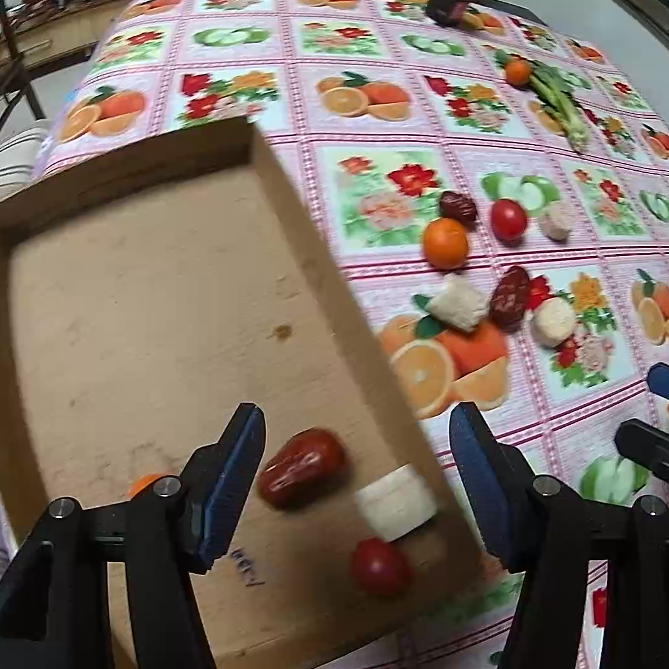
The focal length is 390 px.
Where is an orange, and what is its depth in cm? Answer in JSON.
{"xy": [422, 365], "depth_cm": 22.9}
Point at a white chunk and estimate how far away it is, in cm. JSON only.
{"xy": [398, 503], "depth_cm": 16.4}
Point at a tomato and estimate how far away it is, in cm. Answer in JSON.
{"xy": [380, 568], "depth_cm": 15.3}
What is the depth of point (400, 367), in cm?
22.6
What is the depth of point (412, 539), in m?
0.184
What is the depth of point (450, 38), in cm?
41.4
